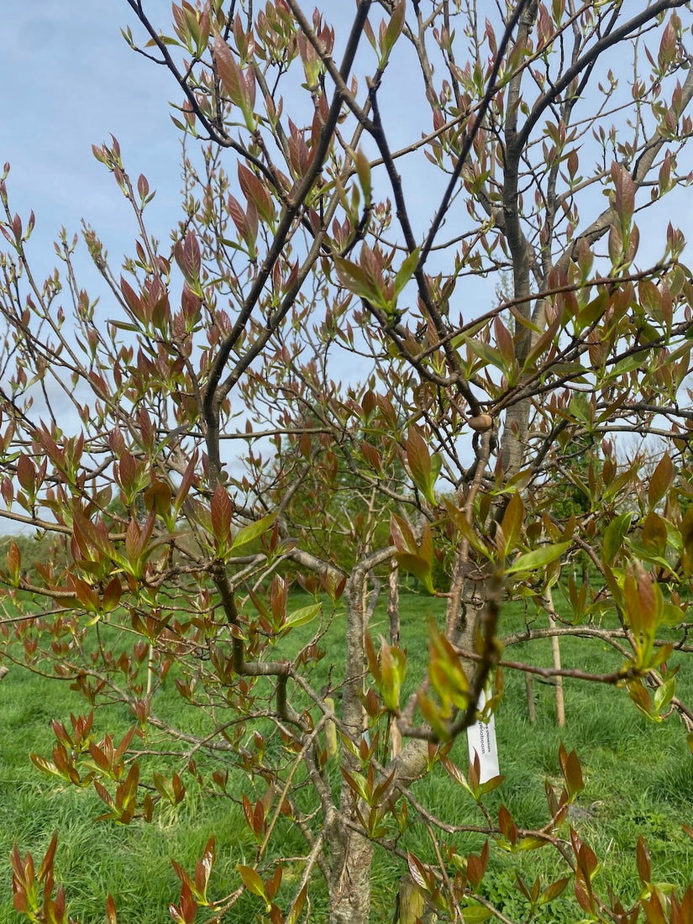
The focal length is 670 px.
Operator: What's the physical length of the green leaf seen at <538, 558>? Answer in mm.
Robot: 55
